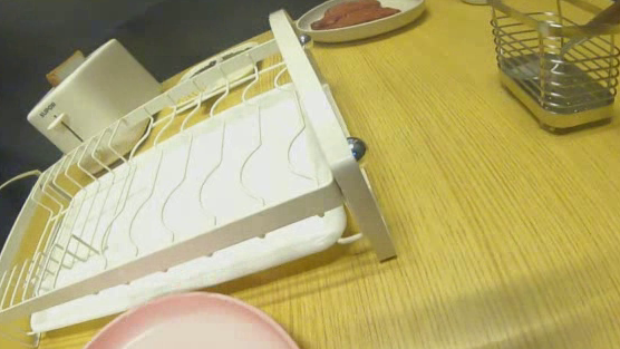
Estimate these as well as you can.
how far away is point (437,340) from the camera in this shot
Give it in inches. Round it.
Roughly 6 in from the viewpoint.
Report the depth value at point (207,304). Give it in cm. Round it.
It's 21 cm away.
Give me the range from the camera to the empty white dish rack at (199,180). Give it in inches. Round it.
Somewhere near 14 in.
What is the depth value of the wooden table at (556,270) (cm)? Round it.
I'd estimate 15 cm.
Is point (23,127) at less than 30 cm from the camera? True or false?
False
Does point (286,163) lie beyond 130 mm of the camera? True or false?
True
